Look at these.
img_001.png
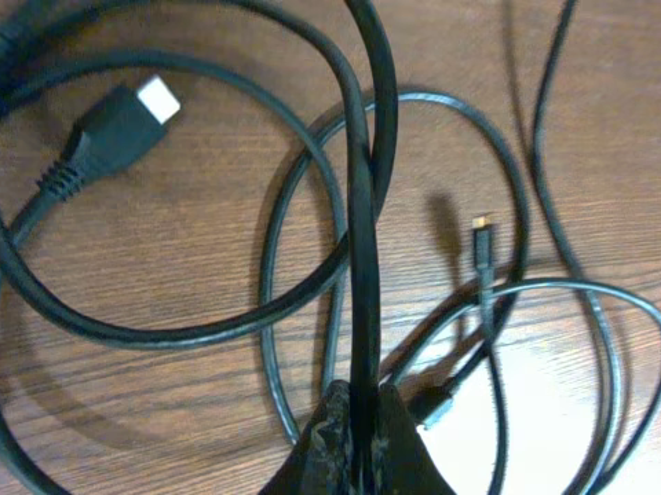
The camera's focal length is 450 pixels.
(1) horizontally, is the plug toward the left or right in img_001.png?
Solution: left
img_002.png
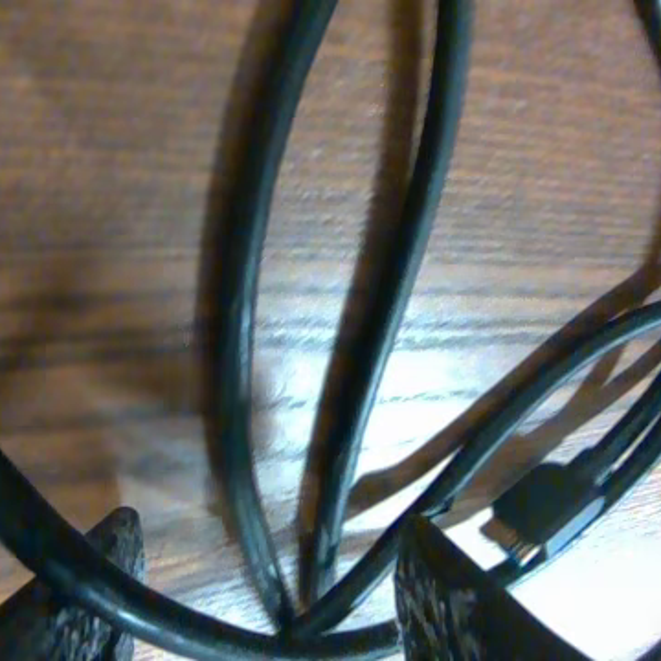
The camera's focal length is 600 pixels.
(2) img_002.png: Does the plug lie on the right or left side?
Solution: right
